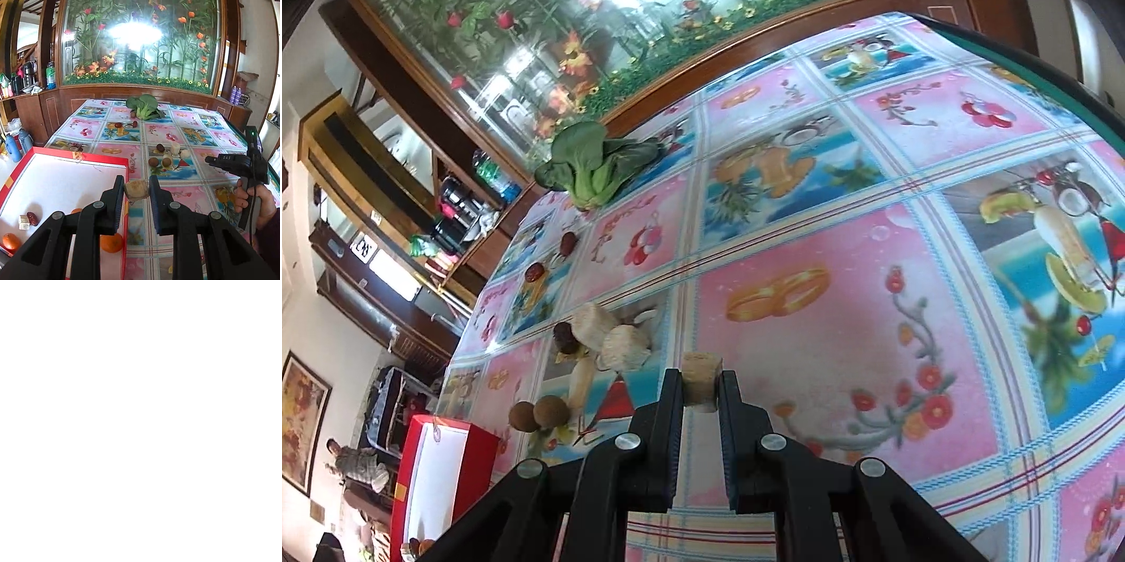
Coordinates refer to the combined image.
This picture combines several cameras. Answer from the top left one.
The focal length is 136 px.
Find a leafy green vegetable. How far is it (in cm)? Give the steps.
Position in the image: (143, 107)
Endpoints: (142, 94), (147, 120)
Size in pixels = sqrt((147 - 142)^2 + (120 - 94)^2) = 26 px
True size: about 10.7 cm
Distance = focal length * true size / size in pixels = 136 * 10.7 / 26 = 56.0 cm
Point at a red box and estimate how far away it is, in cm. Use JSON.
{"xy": [33, 152], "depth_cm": 28.6}
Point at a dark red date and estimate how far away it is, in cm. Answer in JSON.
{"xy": [32, 218], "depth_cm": 15.4}
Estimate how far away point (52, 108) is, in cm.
127.7
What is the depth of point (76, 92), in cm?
125.0
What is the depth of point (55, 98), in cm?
124.3
